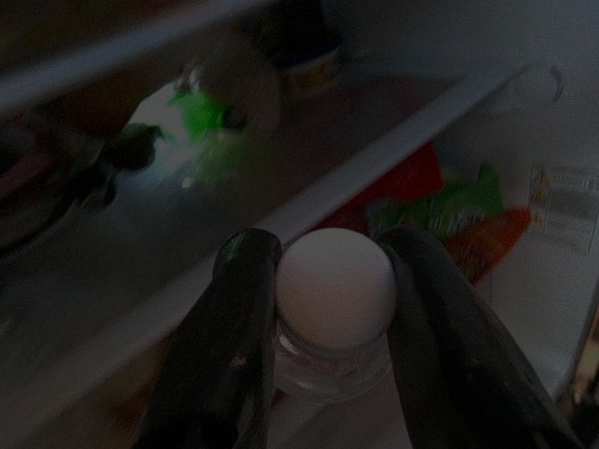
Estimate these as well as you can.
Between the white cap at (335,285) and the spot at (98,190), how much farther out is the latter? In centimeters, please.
The spot at (98,190) sits deeper in the scene than the white cap at (335,285), by 22.8 centimeters.
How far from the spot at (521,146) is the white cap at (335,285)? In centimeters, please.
The Euclidean distance from the white cap at (335,285) to the spot at (521,146) measures 31.7 centimeters.
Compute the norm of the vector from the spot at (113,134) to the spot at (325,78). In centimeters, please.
From the spot at (113,134) to the spot at (325,78) it is 23.4 centimeters.
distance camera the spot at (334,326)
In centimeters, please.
From the look of it, the spot at (334,326) is 8.0 centimeters from the camera.
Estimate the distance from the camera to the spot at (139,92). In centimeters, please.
From where the picture was taken, the spot at (139,92) is about 34.9 centimeters away.
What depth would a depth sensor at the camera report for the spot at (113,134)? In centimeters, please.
In this image, the depth of the spot at (113,134) is roughly 34.4 centimeters.
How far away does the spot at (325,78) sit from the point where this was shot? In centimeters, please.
The image puts the spot at (325,78) at a depth of 43.4 centimeters.
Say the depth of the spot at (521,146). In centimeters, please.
From the viewpoint of this photo, the spot at (521,146) is 32.9 centimeters away.
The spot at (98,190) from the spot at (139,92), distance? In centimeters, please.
The distance from the spot at (98,190) to the spot at (139,92) is 10.3 centimeters.
